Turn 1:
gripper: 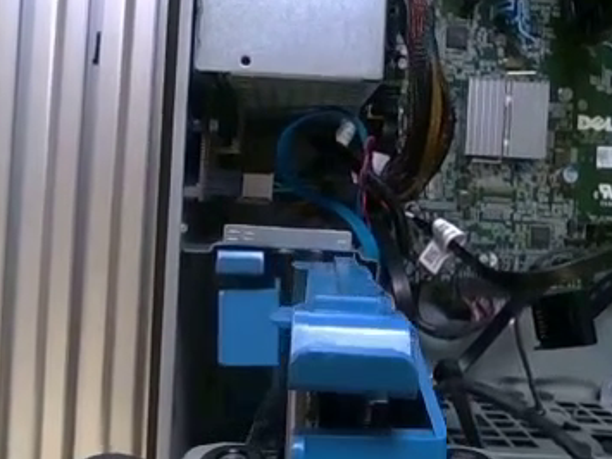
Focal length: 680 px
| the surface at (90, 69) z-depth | 38.6 cm. |
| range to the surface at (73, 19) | 38.0 cm. |
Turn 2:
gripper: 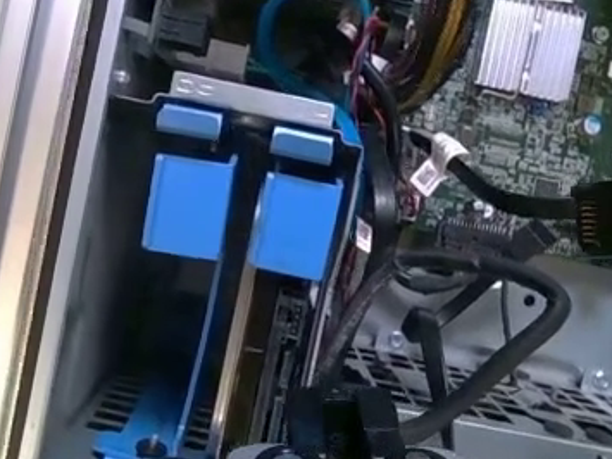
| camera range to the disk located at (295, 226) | 18.2 cm. |
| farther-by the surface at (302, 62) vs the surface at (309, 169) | 7.2 cm. |
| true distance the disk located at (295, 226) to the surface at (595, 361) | 23.1 cm. |
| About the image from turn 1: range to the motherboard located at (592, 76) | 36.9 cm. |
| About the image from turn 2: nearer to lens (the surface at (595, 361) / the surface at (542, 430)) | The surface at (542, 430). |
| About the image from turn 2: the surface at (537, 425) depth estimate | 26.5 cm. |
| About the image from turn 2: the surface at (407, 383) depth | 28.2 cm. |
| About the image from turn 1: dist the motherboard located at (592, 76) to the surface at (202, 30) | 24.2 cm. |
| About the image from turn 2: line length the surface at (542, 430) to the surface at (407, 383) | 5.3 cm. |
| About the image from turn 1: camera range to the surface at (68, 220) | 38.4 cm. |
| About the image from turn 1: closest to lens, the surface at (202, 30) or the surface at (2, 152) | The surface at (202, 30). |
